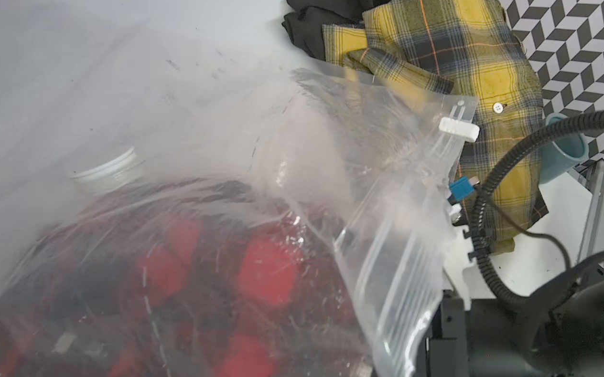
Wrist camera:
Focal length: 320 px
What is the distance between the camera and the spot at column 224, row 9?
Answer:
43.6 centimetres
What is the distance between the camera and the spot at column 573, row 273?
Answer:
12.6 centimetres
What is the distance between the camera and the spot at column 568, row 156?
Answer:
35.2 centimetres
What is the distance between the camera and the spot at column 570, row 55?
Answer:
40.9 centimetres
